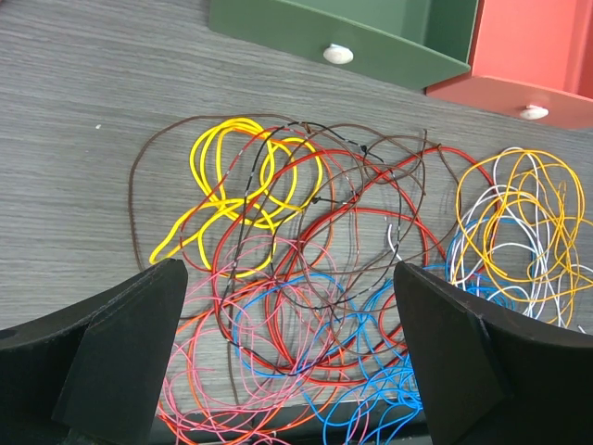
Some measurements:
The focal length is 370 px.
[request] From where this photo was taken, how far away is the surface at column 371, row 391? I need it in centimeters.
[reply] 33.9 centimeters.
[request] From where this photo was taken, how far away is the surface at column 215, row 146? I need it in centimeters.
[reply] 27.4 centimeters.
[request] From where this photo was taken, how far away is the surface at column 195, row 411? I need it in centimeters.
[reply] 29.1 centimeters.
